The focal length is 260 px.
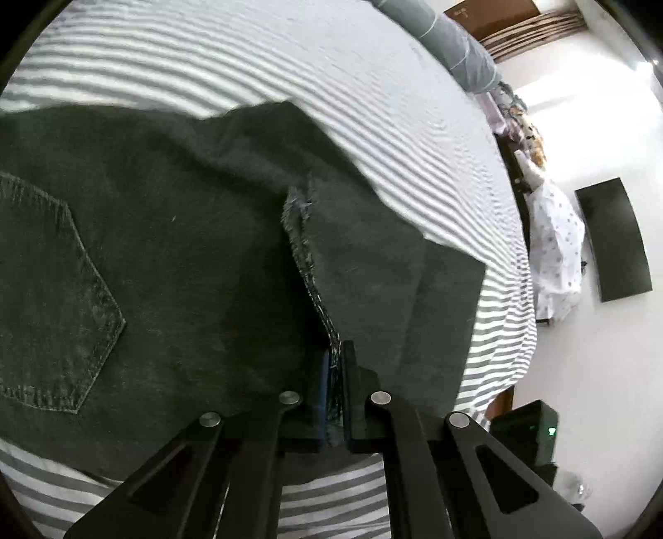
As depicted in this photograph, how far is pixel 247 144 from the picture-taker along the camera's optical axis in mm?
135

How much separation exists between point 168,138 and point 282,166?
0.246 ft

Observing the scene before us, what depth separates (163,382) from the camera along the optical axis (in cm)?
10.1

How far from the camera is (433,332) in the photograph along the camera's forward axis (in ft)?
0.778

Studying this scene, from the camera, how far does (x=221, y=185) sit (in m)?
0.126

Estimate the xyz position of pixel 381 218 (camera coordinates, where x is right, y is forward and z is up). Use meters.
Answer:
(0.041, 0.208, 0.052)

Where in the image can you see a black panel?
[613,241]

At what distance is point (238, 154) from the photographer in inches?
5.16

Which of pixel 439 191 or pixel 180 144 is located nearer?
pixel 180 144

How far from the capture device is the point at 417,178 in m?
0.273

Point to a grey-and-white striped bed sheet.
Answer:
(332,83)

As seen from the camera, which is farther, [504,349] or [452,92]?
[452,92]

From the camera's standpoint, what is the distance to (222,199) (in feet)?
0.417

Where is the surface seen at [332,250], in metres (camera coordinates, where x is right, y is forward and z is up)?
(0.000, 0.174, 0.020)

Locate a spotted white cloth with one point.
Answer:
(555, 249)

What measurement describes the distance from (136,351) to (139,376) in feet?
0.042

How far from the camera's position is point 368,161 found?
0.220 m

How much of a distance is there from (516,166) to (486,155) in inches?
56.70

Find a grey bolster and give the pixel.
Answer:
[452,54]

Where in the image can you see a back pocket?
[46, 299]

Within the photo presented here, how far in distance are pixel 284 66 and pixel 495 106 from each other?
2.545 metres

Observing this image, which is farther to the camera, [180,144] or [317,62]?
[317,62]
